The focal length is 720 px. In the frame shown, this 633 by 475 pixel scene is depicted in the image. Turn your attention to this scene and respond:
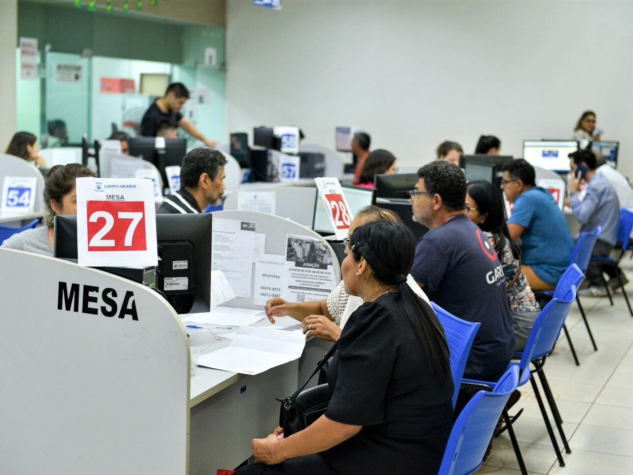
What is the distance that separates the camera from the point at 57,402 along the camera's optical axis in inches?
73.0

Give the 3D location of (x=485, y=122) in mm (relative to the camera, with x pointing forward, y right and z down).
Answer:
(9571, 2260, -1532)

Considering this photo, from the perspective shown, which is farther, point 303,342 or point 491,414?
point 303,342

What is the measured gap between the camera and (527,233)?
434 cm

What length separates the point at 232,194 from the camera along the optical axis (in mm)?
4037

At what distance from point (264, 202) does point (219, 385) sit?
6.62 feet

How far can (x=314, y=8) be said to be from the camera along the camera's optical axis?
10500 millimetres

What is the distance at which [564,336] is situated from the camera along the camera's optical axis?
511 centimetres

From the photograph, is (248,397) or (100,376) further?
(248,397)

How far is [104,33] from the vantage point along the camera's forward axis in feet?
29.2

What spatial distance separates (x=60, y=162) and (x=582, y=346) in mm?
5055

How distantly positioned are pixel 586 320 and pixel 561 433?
1.76 meters

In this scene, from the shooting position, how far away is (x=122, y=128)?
9.25 meters

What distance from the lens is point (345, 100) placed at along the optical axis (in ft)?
34.4

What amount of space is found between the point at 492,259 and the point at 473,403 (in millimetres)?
1200

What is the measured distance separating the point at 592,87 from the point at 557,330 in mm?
6974

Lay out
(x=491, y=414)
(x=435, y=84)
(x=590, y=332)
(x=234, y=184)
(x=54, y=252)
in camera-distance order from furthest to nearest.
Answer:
1. (x=435, y=84)
2. (x=234, y=184)
3. (x=590, y=332)
4. (x=54, y=252)
5. (x=491, y=414)

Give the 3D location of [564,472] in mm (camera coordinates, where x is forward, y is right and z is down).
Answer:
(2946, 1020, 967)

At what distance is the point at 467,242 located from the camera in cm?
267

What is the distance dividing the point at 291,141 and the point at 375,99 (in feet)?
9.00

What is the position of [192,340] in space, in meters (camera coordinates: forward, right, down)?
(2.33, -0.40, 0.34)

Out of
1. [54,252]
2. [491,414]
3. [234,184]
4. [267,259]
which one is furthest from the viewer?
[234,184]
